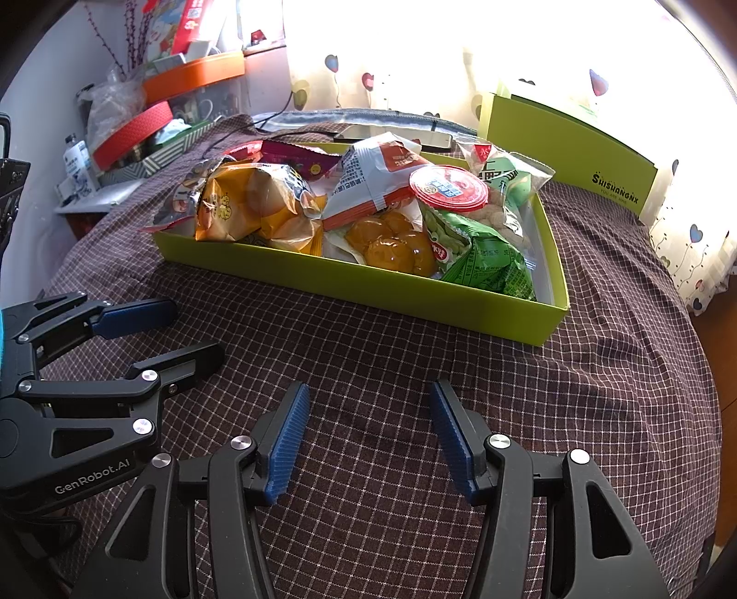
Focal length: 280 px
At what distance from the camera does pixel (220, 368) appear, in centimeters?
13.1
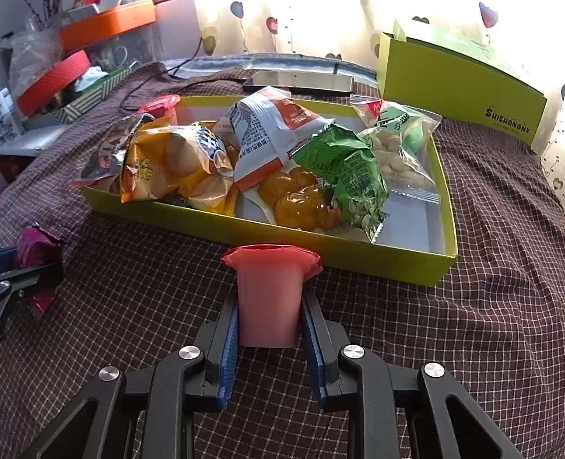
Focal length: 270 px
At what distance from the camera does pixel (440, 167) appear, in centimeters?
17.2
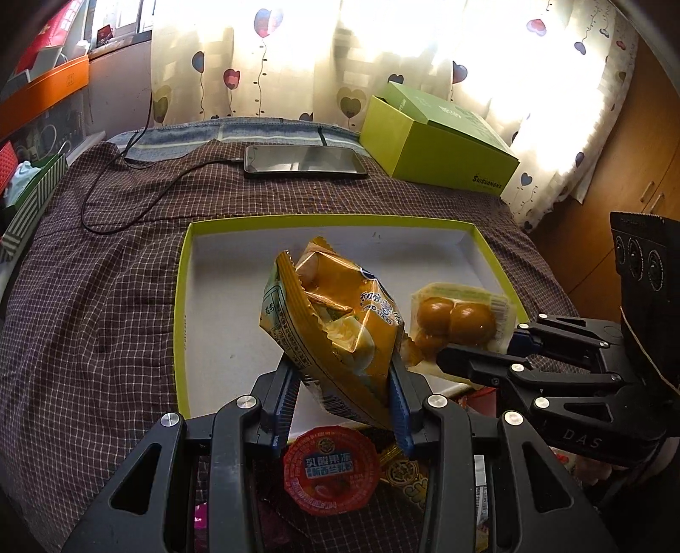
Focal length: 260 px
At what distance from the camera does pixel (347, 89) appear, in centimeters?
46.1
